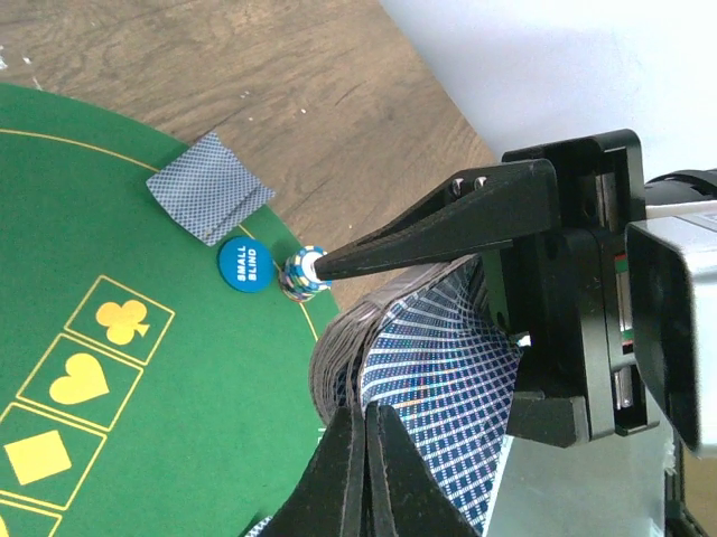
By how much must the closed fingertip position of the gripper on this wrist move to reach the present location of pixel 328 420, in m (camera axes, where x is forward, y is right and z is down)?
(0.020, -0.010, 0.004)

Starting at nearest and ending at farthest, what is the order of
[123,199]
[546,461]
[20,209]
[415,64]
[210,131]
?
1. [20,209]
2. [123,199]
3. [210,131]
4. [546,461]
5. [415,64]

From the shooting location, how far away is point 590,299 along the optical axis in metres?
0.133

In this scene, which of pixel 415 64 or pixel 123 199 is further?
pixel 415 64

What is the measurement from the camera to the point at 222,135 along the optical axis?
40.0cm

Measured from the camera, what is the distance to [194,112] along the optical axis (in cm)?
38.8

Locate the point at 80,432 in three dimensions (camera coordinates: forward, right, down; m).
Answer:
(0.265, -0.173, 0.098)

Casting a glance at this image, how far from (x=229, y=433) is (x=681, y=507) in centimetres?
76.6

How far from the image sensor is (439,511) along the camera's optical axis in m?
0.054

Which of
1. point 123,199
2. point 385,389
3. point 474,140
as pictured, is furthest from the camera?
point 474,140

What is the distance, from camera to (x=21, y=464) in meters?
0.244

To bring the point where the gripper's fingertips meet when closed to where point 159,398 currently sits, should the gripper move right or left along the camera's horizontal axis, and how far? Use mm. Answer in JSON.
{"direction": "left", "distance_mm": 140}

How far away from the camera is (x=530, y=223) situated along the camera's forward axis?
12.9cm

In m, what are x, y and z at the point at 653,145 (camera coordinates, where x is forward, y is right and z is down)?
(0.638, 0.427, -0.186)

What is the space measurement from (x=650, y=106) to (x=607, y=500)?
0.554m

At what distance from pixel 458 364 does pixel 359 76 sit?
49.8 centimetres

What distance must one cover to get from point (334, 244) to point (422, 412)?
329 mm

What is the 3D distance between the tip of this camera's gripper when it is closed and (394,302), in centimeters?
3.3

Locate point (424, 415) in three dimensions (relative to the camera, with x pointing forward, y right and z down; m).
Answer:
(0.125, 0.017, 0.041)

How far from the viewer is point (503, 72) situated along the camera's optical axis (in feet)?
2.195

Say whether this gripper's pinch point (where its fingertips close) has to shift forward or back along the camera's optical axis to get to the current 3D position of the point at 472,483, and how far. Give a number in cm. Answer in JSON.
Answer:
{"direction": "forward", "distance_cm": 2.2}

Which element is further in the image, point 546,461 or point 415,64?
point 415,64

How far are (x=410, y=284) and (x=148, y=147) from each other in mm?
311

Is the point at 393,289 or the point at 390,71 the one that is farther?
the point at 390,71

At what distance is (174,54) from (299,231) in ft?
0.640

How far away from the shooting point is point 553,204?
12.7cm

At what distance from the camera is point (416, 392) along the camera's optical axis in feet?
0.411
